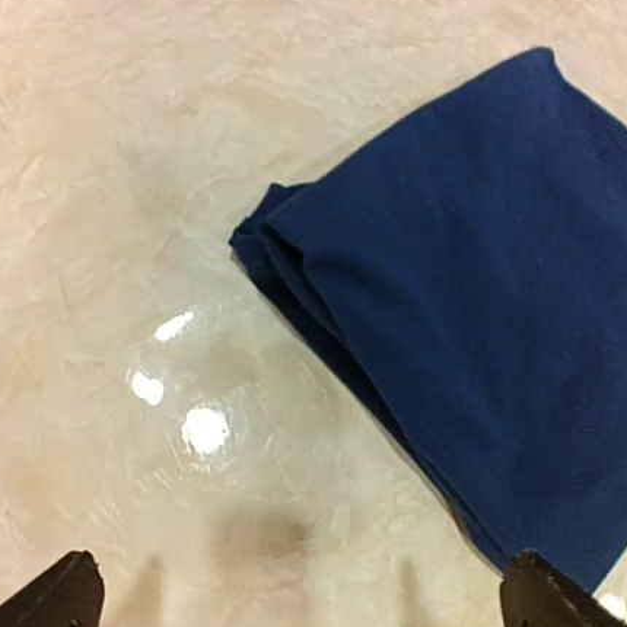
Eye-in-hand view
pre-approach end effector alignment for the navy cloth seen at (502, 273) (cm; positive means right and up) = [8.6, 2.6]
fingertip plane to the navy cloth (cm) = 13.1
